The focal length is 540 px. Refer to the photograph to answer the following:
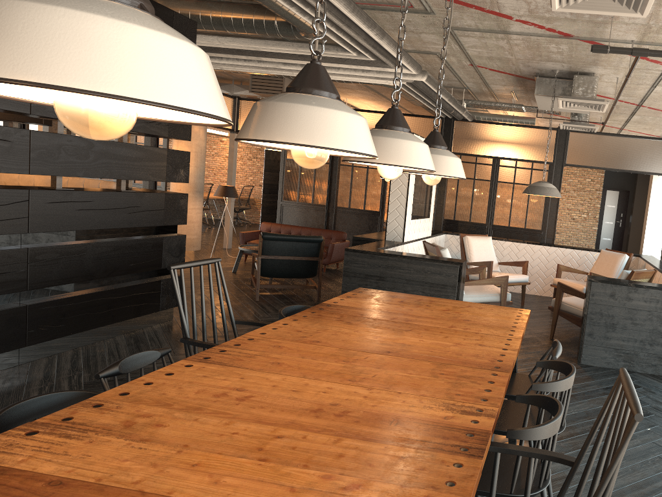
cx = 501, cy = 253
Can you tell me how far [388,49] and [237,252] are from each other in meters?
6.24

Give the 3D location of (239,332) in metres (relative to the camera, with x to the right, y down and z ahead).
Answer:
(-2.40, 0.72, 4.93)

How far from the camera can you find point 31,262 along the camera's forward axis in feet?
11.8

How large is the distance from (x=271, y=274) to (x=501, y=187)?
5.00 meters

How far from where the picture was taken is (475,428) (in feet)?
5.32

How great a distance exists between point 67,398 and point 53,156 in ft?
9.21

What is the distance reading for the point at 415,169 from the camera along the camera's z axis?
7.41 ft

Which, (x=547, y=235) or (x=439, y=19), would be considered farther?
(x=547, y=235)

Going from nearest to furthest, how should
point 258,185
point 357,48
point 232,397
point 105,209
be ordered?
1. point 232,397
2. point 105,209
3. point 357,48
4. point 258,185

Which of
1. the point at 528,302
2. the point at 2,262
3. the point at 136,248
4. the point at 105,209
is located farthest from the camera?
the point at 528,302

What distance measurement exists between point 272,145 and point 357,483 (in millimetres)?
951

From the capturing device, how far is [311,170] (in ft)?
35.1

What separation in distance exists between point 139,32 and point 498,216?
9.67 m

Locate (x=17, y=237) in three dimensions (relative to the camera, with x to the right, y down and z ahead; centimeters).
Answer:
(-319, -11, 354)

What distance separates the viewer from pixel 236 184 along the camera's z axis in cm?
1486

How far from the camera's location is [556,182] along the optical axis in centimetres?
912

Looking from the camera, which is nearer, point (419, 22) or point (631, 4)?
point (631, 4)

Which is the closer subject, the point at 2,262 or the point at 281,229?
the point at 2,262

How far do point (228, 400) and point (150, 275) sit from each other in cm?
386

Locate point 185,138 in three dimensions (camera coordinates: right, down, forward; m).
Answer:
(-2.88, -1.05, 4.88)

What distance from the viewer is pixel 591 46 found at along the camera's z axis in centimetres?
439

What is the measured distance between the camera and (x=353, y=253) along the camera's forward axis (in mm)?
5258

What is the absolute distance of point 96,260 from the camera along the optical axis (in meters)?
4.10
